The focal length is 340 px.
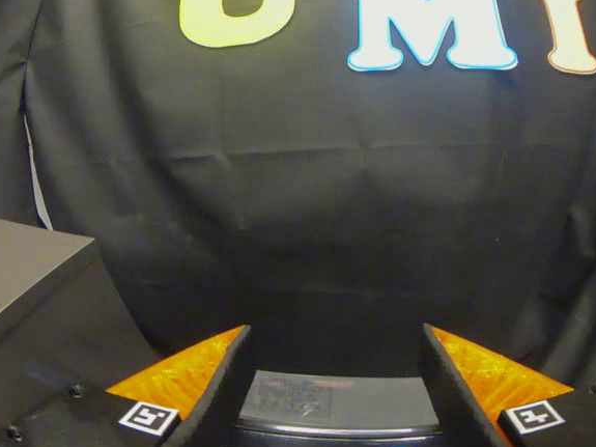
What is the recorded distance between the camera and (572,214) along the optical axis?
69.6cm

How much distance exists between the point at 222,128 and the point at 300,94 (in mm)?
197

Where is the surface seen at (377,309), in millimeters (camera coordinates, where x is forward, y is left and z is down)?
(841, -201, 259)

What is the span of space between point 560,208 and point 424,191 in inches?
15.41

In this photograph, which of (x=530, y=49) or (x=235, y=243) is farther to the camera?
(x=235, y=243)

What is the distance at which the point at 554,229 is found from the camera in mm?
703

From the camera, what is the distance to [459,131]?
636 mm

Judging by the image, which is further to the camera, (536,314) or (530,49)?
(536,314)

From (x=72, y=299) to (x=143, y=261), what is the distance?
0.72 m

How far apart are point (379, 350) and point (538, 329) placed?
0.56 metres

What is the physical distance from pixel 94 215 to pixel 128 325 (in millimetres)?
694

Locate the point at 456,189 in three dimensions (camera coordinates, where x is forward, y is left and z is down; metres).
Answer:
(0.683, -0.346, -0.083)

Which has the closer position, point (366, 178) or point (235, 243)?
point (366, 178)

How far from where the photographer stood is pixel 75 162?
774 millimetres

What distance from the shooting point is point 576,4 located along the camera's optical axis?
1.423ft

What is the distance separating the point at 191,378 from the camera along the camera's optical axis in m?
0.11

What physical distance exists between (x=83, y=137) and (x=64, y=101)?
0.438 feet

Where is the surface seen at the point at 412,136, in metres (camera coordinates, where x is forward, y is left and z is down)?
(0.663, -0.237, -0.210)

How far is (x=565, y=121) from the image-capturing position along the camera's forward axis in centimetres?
57.9

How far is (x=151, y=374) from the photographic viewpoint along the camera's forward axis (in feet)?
0.35

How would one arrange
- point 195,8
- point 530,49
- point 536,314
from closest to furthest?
point 530,49 → point 195,8 → point 536,314

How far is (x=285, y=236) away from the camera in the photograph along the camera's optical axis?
0.80m

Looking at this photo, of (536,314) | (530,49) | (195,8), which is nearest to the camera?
(530,49)
